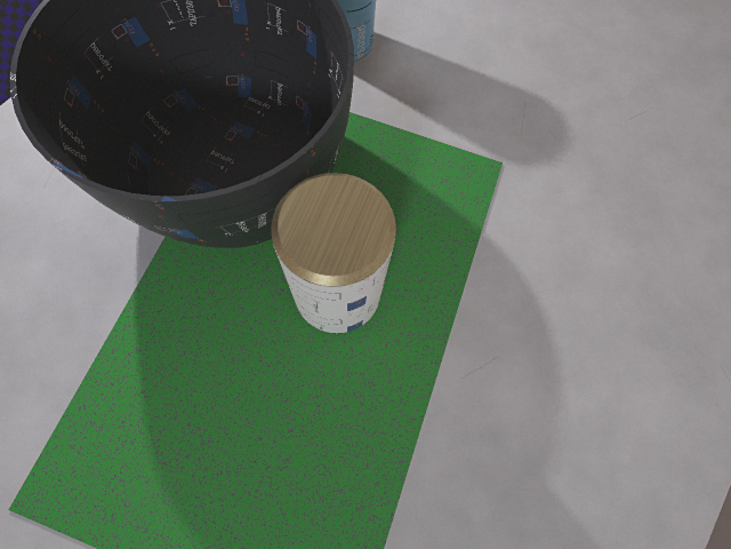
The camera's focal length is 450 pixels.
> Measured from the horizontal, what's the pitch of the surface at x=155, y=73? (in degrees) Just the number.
75
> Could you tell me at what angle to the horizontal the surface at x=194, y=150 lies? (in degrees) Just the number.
0
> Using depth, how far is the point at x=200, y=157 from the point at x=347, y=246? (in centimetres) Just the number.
21
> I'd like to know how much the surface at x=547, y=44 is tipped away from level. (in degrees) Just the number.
0
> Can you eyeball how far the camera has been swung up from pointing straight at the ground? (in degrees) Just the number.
20
